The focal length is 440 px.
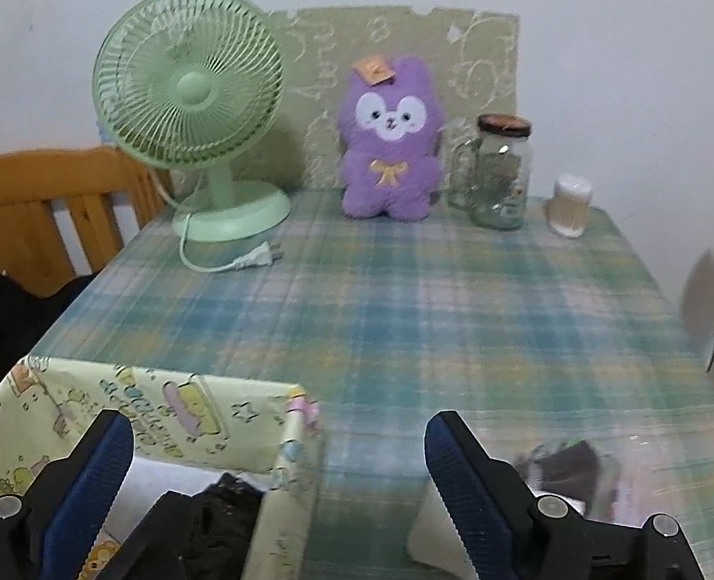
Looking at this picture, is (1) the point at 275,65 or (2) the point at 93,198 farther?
(2) the point at 93,198

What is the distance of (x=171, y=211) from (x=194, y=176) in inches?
3.15

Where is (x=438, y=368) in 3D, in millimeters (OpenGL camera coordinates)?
(70, -65, -363)

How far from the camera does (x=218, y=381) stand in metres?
0.22

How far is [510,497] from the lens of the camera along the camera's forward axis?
8.2cm

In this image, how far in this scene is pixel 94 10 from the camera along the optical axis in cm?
50.5

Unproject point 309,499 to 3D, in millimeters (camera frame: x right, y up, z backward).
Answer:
(-23, -116, -224)

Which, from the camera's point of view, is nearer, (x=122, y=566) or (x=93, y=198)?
(x=122, y=566)

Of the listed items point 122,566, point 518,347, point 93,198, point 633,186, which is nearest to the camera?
point 122,566

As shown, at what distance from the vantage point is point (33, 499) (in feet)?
0.20

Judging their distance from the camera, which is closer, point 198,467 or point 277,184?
point 198,467

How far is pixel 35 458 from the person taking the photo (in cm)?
22.1

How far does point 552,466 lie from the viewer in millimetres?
221

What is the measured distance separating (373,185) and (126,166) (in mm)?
417

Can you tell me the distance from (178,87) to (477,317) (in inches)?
14.87

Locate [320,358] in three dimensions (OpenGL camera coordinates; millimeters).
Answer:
(-31, -58, -373)

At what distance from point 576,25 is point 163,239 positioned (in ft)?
2.21

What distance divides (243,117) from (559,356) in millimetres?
408

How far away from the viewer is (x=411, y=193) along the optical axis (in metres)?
0.56

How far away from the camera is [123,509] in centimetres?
23.5

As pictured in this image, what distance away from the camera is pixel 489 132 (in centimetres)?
50.1

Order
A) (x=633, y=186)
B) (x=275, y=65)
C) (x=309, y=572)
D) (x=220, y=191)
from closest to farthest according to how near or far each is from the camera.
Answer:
(x=309, y=572) → (x=275, y=65) → (x=220, y=191) → (x=633, y=186)

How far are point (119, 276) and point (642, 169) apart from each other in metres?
0.80
